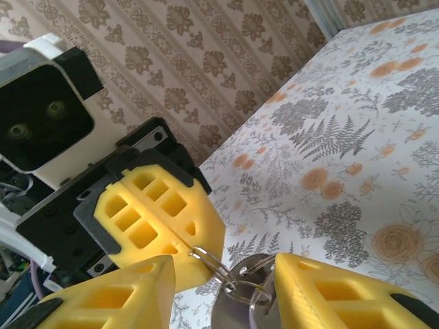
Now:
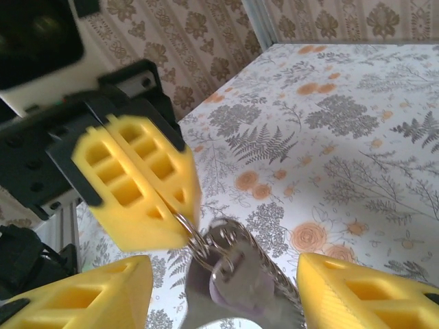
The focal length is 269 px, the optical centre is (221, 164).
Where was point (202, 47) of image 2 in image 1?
[261, 48]
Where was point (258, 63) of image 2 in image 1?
[322, 54]
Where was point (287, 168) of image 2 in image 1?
[362, 162]
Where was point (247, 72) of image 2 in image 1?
[311, 65]
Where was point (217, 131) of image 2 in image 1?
[280, 130]
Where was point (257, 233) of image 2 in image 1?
[328, 238]
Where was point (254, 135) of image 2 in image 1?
[321, 129]
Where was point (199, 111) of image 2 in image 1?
[261, 113]
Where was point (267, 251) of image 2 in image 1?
[342, 260]
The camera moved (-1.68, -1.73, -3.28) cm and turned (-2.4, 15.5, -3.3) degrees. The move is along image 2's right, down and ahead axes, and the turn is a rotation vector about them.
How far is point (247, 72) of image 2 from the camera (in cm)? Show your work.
Match in image 1: (311, 65)
Lens distortion: small
With the camera's turn undone = (311, 65) rotated by (2.4, -15.5, 3.3) degrees = (241, 61)
Parallax in y = 61 − 72 = -11 px
Pixels from centre = 61 − 164 = -103 px
Depth = (focal length × move down − pixels from centre × move ahead) ÷ parallax = (269 × (-1.73) − (-103) × (-3.28)) ÷ (-11) = (-465.37 − 337.84) ÷ (-11) = -803.21 ÷ (-11) = 73.0 cm
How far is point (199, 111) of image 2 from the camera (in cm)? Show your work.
Match in image 1: (261, 113)
Lens distortion: small
With the camera's turn undone = (261, 113) rotated by (2.4, -15.5, 3.3) degrees = (191, 102)
Parallax in y = 102 − 111 = -9 px, too small to triangulate
Estimated depth ≈ 70.7 cm
